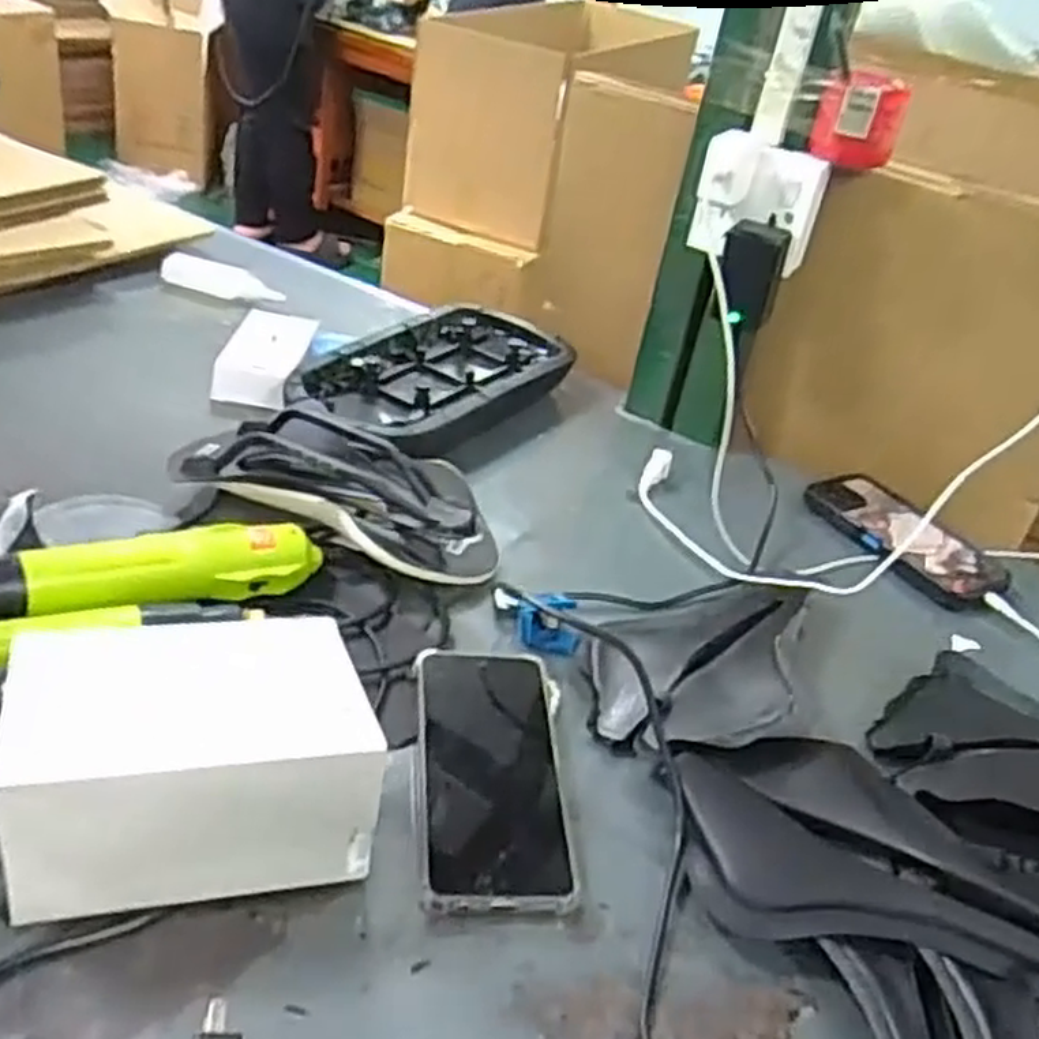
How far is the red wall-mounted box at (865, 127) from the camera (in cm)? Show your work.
Opposite edges: (871, 71), (842, 170)
Real span across the line of sight ≈ 7.8 cm
Apparent span = √((871 − 842)² + (170 − 71)²) = 103 px
Focal length ≈ 1020 px
Depth = focal length × real span / apparent span = 1020 × 7.8 / 103 = 77.2 cm
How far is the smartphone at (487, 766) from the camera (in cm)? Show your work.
Opposite edges: (482, 654), (503, 913)
Real span across the line of sight ≈ 14.2 cm
Apparent span = √((503 − 482)² + (913 − 654)²) = 260 px
Depth = focal length × real span / apparent span = 1020 × 14.2 / 260 = 55.7 cm
